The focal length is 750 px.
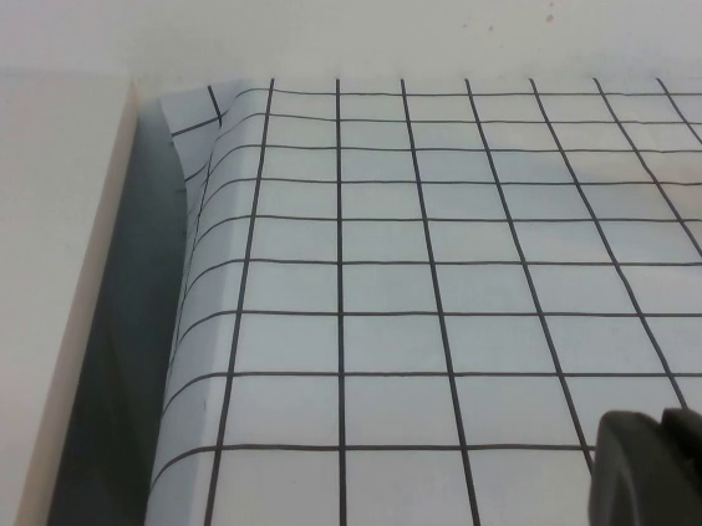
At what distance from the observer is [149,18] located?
0.586m

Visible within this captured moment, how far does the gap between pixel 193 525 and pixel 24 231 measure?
25.6 centimetres

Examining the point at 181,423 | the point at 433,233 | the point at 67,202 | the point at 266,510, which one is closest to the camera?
the point at 266,510

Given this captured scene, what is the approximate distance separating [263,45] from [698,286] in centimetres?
37.2

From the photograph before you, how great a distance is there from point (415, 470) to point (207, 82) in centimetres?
41.6

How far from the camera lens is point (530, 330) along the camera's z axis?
0.377 meters

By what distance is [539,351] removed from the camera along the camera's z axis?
0.365m

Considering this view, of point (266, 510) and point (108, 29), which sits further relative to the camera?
point (108, 29)

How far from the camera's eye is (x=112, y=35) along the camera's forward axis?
59.3cm

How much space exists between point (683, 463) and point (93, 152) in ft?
1.677

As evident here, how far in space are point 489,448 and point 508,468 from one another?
1.2cm

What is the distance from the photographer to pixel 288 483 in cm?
30.2

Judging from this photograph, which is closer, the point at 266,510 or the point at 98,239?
the point at 266,510

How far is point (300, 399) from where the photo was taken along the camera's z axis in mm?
337

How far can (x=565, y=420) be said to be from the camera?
0.329 meters

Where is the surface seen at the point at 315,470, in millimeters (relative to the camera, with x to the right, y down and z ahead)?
(-14, 85, 306)

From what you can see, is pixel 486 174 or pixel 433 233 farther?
pixel 486 174

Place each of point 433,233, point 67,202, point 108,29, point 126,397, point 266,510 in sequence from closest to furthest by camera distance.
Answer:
point 266,510 < point 433,233 < point 67,202 < point 108,29 < point 126,397

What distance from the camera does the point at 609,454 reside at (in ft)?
0.339

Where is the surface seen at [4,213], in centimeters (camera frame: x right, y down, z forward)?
(-21.8, -3.1, 48.0)

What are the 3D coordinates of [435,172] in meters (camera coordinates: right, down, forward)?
(0.056, -0.061, 0.502)

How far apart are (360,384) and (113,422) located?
45.7cm

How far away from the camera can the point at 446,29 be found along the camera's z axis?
60.0cm
